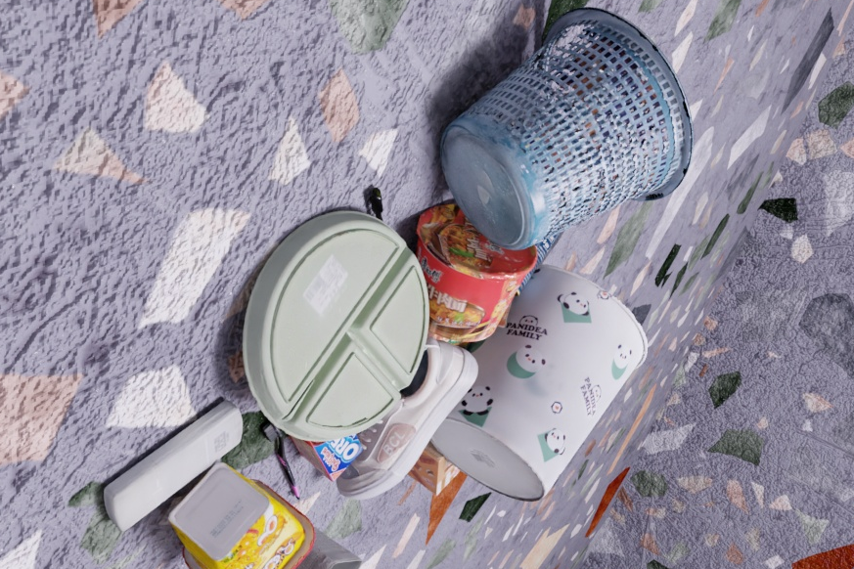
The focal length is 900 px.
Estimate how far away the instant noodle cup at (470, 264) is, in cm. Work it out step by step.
Endpoints: (453, 202), (453, 344)
Physical span ≈ 16.1 cm
Span in the image = 344 - 202 = 142 px
Distance from the camera = focal length * physical span / span in the image = 900 * 16.1 / 142 = 102.0 cm
